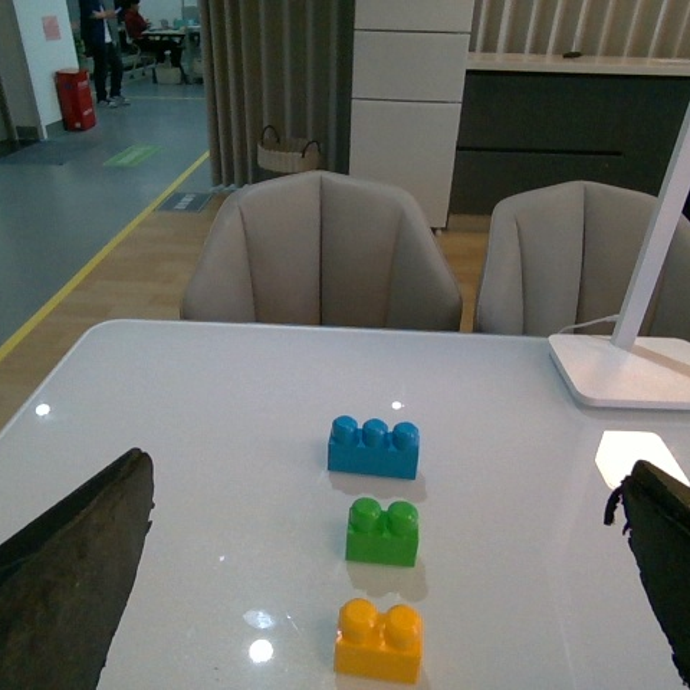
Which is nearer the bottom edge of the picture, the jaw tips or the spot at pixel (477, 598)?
the spot at pixel (477, 598)
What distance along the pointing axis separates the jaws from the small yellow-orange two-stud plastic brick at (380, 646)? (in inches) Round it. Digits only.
7
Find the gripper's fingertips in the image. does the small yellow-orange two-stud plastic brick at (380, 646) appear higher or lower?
lower
